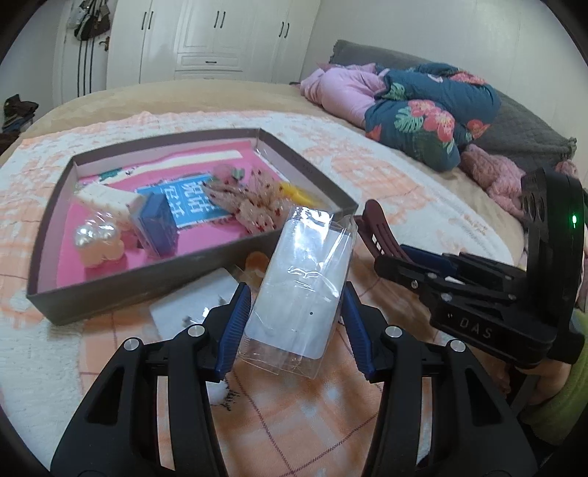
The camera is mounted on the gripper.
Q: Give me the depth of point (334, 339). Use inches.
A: about 5.7 in
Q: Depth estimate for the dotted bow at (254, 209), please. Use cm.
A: about 19.2 cm
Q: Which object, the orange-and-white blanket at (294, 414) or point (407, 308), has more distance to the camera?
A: point (407, 308)
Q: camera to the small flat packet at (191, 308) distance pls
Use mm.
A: about 128 mm
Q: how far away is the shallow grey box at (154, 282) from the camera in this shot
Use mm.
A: about 126 mm
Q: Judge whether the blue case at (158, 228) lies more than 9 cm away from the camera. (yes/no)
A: yes
